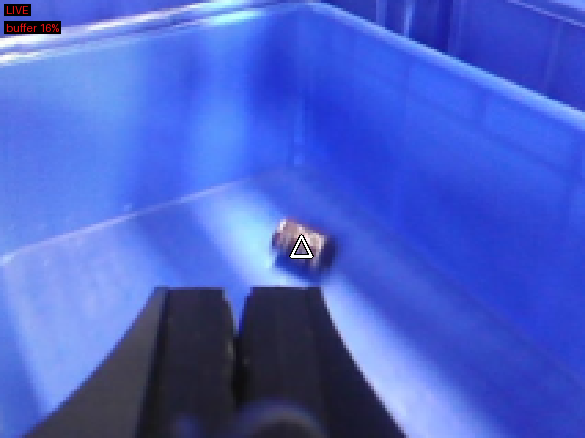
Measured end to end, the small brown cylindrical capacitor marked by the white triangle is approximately 1.9 inches.
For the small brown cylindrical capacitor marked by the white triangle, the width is 1.2 inches.
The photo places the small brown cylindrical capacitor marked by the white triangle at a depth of 19.7 inches.
